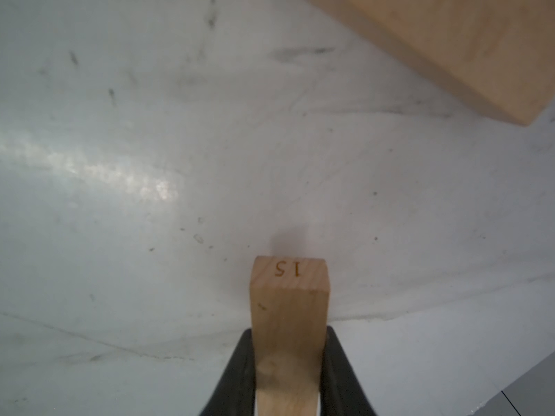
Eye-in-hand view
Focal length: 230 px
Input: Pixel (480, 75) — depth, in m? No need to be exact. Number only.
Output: 0.06
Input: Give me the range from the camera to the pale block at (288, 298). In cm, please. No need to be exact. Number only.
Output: 7
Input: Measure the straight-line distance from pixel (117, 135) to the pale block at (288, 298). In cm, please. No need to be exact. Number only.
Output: 6
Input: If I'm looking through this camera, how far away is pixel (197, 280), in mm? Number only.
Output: 92
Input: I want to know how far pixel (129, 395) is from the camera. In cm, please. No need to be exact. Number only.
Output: 12
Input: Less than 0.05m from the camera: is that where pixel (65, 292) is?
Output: Nope
